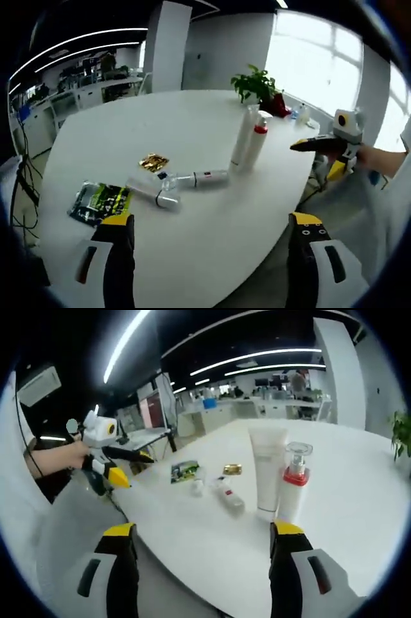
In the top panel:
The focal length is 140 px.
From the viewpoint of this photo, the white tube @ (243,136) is 0.305 m away.
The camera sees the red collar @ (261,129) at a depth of 0.322 m.
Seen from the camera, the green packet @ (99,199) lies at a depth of 0.220 m.
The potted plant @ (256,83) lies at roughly 0.867 m from the camera.
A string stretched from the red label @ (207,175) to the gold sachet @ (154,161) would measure 0.158 m.
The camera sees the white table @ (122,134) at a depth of 0.444 m.
